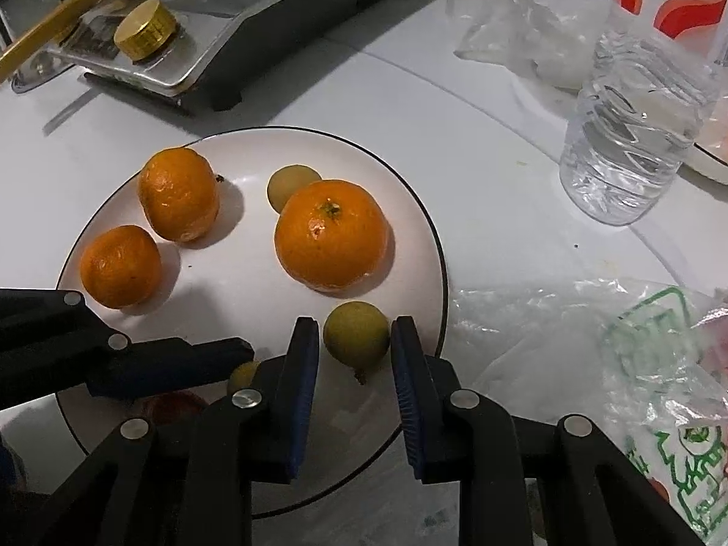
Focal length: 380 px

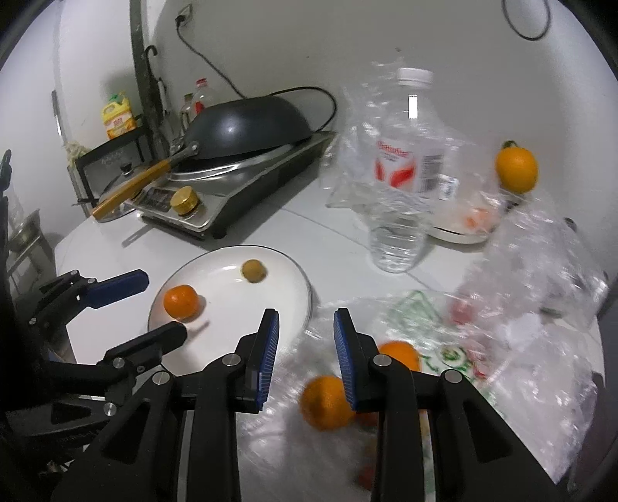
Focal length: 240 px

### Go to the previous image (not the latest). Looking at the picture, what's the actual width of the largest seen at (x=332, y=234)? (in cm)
My estimate is 4.4 centimetres.

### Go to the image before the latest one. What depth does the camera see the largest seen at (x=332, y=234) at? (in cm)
About 13.1 centimetres.

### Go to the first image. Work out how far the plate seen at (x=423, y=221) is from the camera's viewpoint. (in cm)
Close to 14.4 centimetres.

